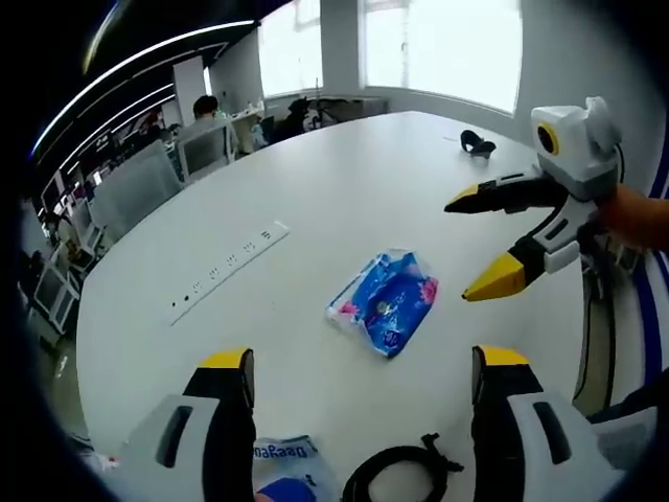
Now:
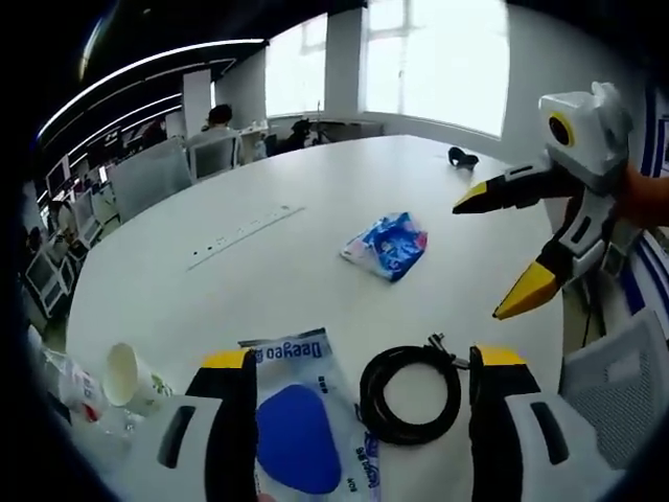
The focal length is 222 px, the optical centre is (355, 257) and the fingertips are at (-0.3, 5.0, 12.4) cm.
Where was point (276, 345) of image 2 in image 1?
[262, 446]
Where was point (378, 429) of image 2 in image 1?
out of view
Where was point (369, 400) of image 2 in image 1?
[354, 493]
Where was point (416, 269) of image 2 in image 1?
[419, 333]
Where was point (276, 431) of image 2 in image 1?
out of view
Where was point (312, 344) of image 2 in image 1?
[296, 448]
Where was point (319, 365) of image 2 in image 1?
[306, 464]
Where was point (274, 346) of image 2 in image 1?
[260, 446]
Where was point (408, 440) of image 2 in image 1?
out of view
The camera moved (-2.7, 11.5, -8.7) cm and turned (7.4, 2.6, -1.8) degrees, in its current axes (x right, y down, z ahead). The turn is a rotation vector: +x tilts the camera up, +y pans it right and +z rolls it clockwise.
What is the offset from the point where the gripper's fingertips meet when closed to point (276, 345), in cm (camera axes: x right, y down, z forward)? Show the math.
Match in image 1: (262, 446)
Lens distortion: too large to triangulate
Depth ~ 20.4 cm
Right of the camera ~ -8.1 cm
Down from the camera ~ 9.0 cm
Offset = (right, down, depth) - fingertips = (-8.1, 9.0, 20.4) - (-0.3, 5.0, 12.4) = (-7.8, 4.0, 8.0) cm
Would the fingertips close on that exact spot? no
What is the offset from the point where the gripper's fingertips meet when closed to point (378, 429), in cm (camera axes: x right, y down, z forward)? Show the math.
Match in image 1: out of view, so can't triangulate
Depth ~ 14.6 cm
Right of the camera ~ 2.0 cm
Down from the camera ~ 14.5 cm
Offset = (right, down, depth) - fingertips = (2.0, 14.5, 14.6) - (-0.3, 5.0, 12.4) = (2.3, 9.5, 2.2) cm
Would the fingertips close on that exact spot? no
